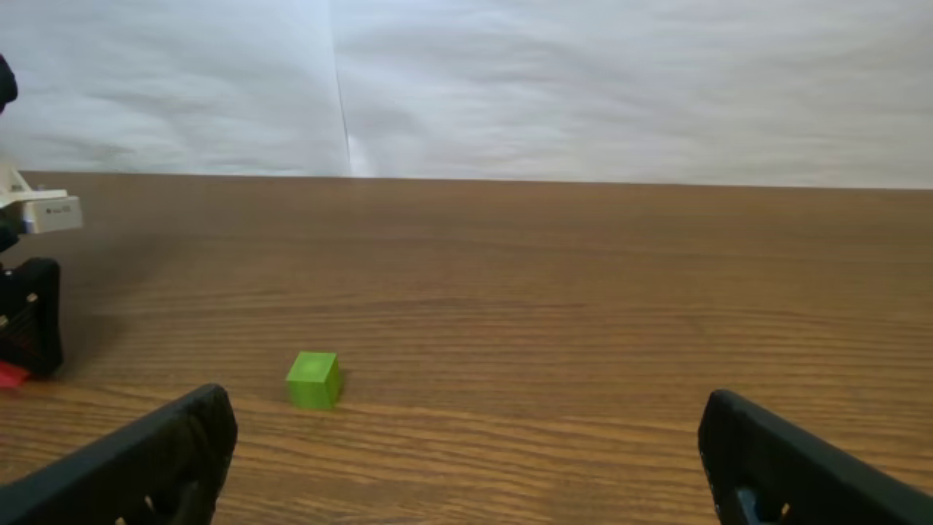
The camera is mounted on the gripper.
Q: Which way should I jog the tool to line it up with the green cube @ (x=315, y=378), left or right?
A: Left
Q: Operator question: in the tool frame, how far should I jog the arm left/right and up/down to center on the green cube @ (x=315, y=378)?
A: Left 0.099 meters / down 0.134 meters
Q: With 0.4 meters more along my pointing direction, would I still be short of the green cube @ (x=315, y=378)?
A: No
